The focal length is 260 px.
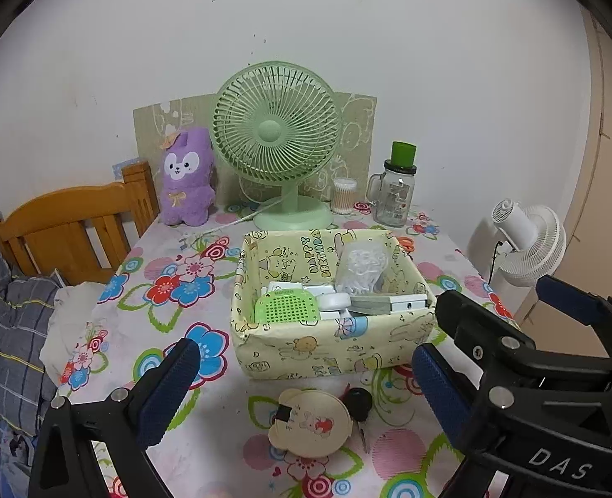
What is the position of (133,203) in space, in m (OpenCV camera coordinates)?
(-0.445, -0.126, 0.549)

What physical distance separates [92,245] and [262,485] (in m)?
0.844

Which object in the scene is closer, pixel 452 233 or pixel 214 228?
pixel 214 228

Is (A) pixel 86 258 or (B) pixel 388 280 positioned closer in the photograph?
(B) pixel 388 280

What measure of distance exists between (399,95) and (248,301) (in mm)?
589

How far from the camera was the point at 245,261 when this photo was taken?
27.2cm

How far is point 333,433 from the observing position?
0.637 ft

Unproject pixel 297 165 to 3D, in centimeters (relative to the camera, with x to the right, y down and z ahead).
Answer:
(-1.3, -13.5, 39.7)

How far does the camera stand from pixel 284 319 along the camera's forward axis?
0.899ft

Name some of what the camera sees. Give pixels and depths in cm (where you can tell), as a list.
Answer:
- black key [360, 406]: 22.4 cm
- green desk fan [277, 143]: 36.7 cm
- round cream bear-shaped case [308, 424]: 20.2 cm
- wooden chair [73, 231]
- yellow fabric storage box [302, 352]: 21.5 cm
- green perforated case [292, 308]: 28.6 cm

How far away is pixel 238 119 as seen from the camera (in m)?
0.352

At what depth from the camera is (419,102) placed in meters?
0.532

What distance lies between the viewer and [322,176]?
628 mm

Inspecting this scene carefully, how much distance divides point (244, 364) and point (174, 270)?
26.0 cm

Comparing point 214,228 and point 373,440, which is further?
point 214,228

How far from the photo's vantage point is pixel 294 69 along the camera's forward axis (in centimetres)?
31.1

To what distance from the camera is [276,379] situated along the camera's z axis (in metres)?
0.252

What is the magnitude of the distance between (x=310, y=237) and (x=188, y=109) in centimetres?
45.5
